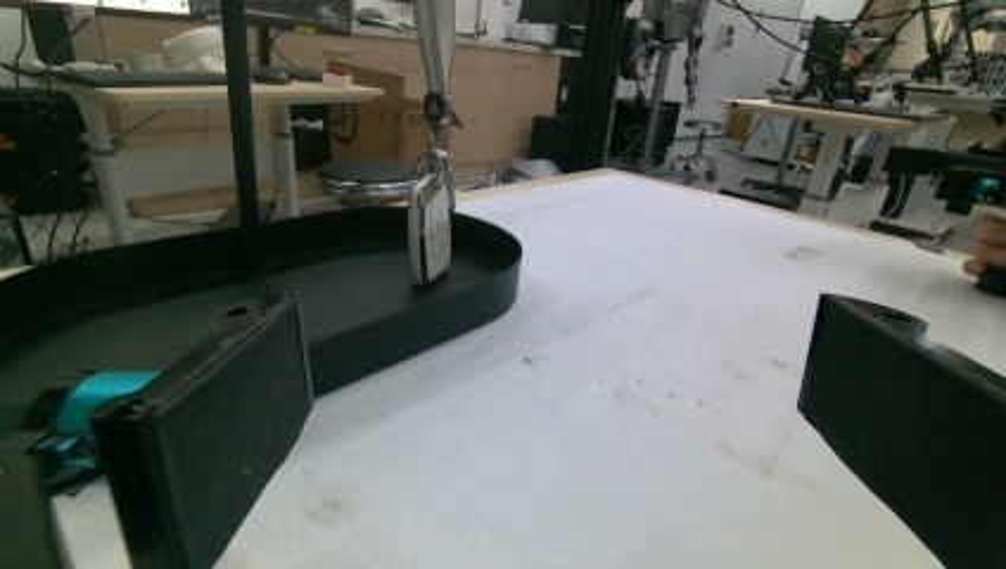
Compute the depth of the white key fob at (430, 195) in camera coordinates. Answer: About 323 mm
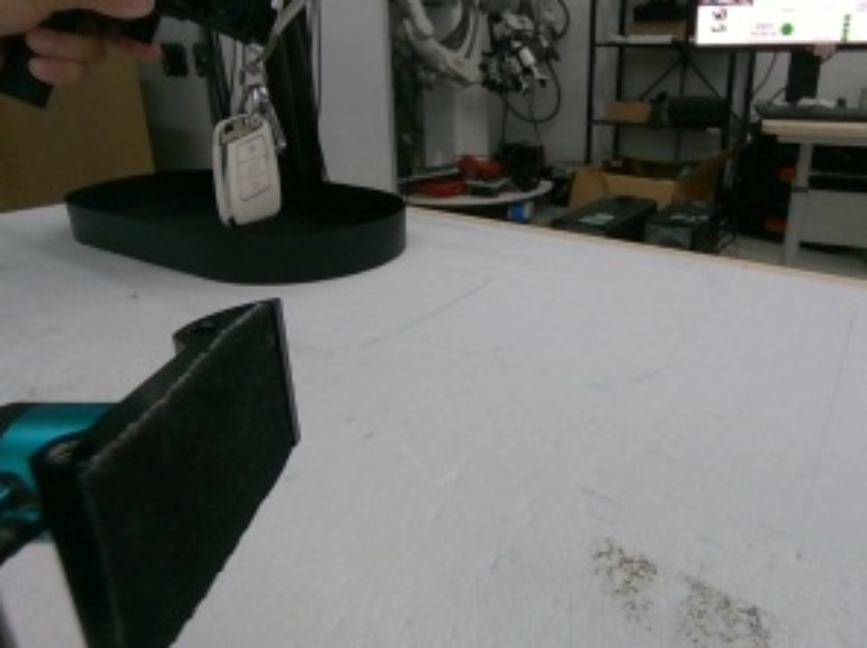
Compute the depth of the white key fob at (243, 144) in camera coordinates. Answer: About 382 mm
